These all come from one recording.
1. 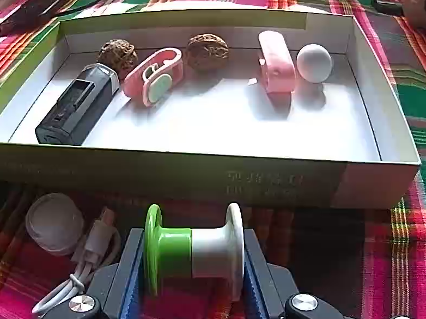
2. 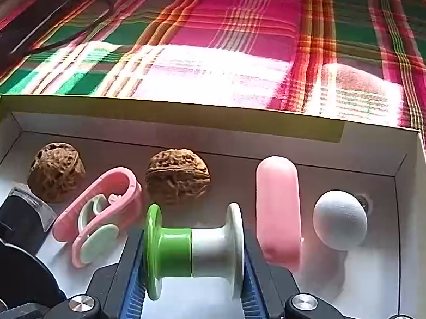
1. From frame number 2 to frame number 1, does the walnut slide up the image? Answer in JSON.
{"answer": "yes"}
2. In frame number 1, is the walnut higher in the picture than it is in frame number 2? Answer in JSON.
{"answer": "yes"}
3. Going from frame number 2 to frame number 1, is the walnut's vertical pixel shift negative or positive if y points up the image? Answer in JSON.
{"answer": "positive"}
